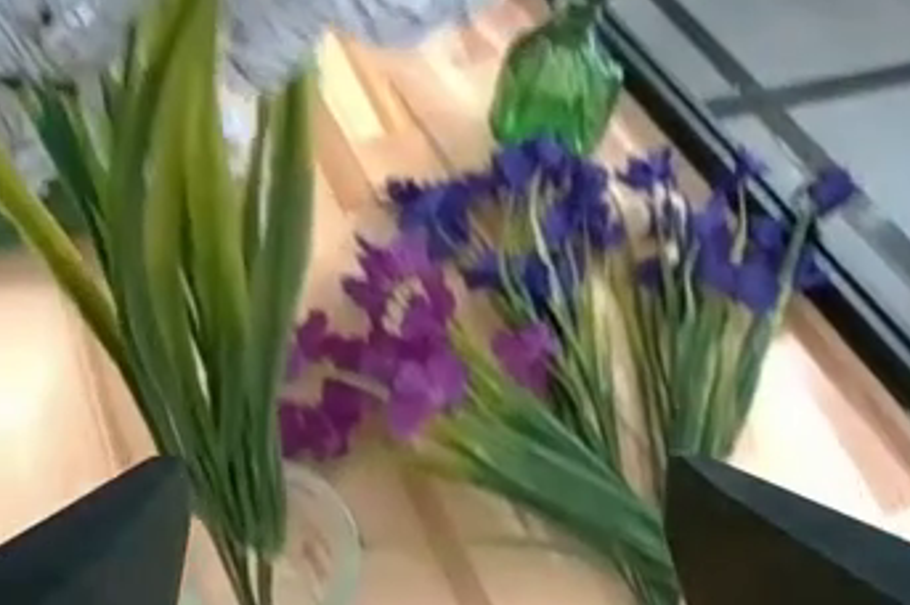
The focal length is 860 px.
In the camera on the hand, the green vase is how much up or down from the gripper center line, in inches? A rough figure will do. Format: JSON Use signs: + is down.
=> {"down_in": -1}
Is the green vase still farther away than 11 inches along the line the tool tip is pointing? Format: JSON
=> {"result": true}
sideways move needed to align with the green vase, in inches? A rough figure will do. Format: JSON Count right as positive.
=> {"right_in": 4}
